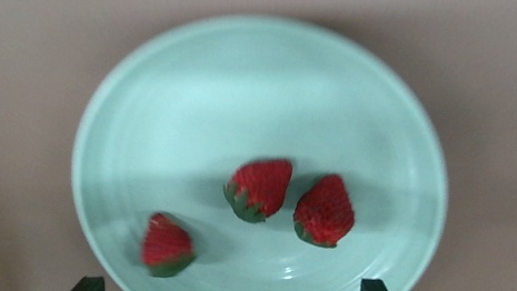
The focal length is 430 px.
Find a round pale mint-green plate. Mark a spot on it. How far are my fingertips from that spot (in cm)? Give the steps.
Where the fingertips would meet: pixel (234, 287), depth: about 16.4 cm
Round pale mint-green plate: pixel (236, 74), depth: about 22.5 cm
Forward = object depth - fingertip depth = 22.5 - 16.4 = 6.1 cm
Right of the fingertips: about -0.3 cm
Down from the fingertips: about -8.8 cm
Total distance = sqrt(forward^2 + right^2 + down^2) = sqrt(6.1^2 + (-0.3)^2 + (-8.8)^2) = 10.7 cm
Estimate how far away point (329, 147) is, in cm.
23.5
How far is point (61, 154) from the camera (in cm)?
25.8
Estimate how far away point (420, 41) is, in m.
0.217
